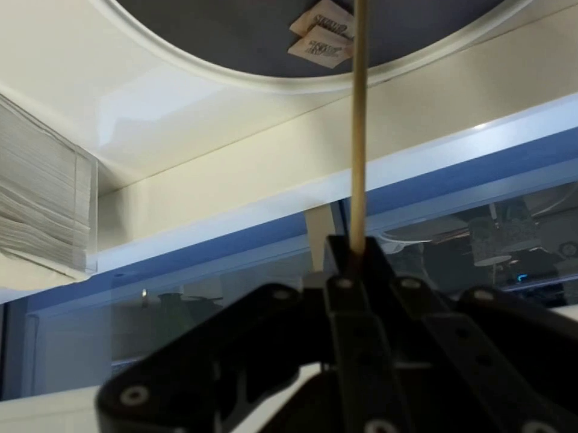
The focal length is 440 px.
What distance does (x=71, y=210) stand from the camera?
0.580 m

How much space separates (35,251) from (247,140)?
1.043 feet

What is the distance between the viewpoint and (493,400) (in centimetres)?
7.7

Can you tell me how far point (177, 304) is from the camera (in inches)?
52.02

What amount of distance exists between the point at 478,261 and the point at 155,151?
2.867 ft

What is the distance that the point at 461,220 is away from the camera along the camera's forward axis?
1.164 metres

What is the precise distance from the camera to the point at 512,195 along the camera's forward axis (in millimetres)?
784

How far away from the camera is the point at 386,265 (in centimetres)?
14.3

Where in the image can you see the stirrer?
[359,132]

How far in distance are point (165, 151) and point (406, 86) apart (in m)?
0.351

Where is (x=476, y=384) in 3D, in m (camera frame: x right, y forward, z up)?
(0.034, 0.082, -0.031)

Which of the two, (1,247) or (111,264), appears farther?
(111,264)

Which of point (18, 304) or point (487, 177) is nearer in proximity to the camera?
point (487, 177)

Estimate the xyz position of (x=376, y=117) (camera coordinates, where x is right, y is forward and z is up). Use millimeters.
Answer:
(112, 573, 127)

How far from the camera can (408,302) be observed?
11.9 cm

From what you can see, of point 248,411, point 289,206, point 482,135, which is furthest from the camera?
point 289,206

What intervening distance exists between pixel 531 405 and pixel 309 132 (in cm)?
55.6

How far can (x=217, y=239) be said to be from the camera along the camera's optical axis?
83.1 cm
